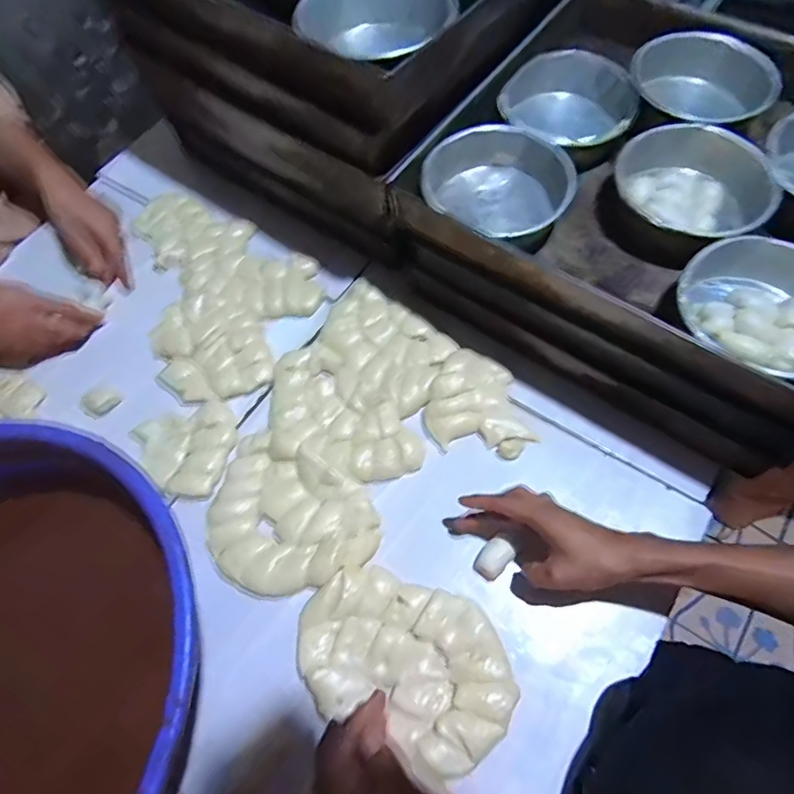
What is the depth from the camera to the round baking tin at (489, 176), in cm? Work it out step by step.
Edge pixels: (420, 183), (577, 183)
Actual size across the view ≈ 17.4 cm
Size in the image = 577 − 420 = 157 px
Focal length ≈ 500 px
Depth = focal length × actual size / size in the image = 500 × 17.4 / 157 = 55.4 cm
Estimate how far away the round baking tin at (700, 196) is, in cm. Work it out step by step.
Edge pixels: (597, 196), (782, 196)
Actual size across the view ≈ 19.4 cm
Size in the image = 782 − 597 = 185 px
Depth = focal length × actual size / size in the image = 500 × 19.4 / 185 = 52.4 cm
